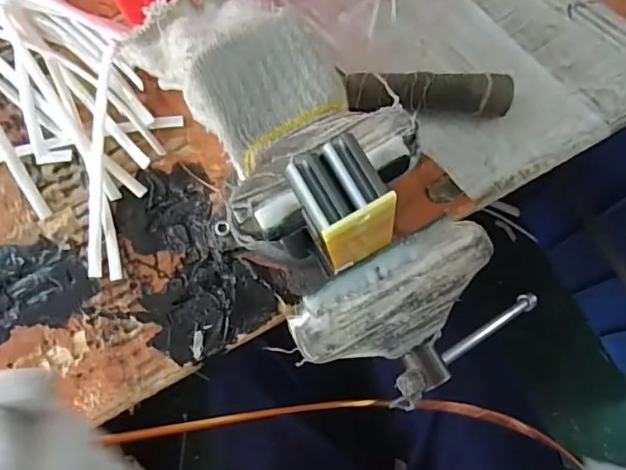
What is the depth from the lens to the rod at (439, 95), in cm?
37.4
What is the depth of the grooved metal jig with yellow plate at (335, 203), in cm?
21.5
